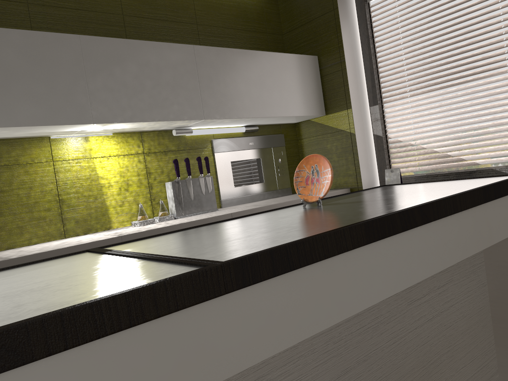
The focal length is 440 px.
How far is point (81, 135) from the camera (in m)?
2.41
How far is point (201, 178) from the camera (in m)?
2.70
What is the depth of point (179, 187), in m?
2.60
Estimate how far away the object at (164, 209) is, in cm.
258.1
